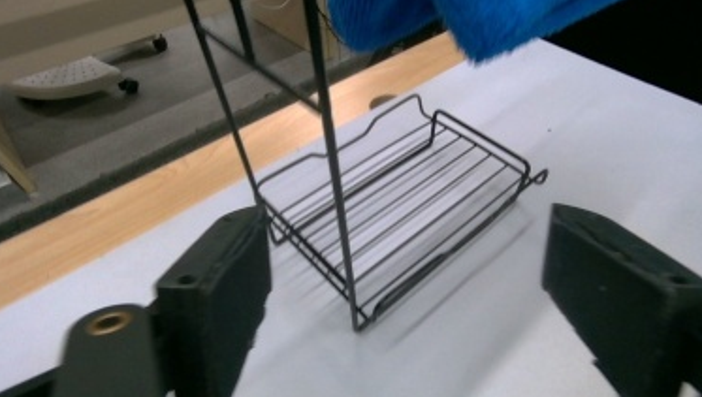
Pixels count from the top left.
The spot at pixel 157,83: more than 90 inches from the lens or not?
No

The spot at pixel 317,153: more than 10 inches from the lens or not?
Yes

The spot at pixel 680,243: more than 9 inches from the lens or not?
Yes

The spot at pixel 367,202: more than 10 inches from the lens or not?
Yes

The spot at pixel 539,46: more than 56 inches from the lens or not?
No

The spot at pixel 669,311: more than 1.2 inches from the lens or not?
Yes

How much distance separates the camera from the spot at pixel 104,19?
Approx. 46 inches

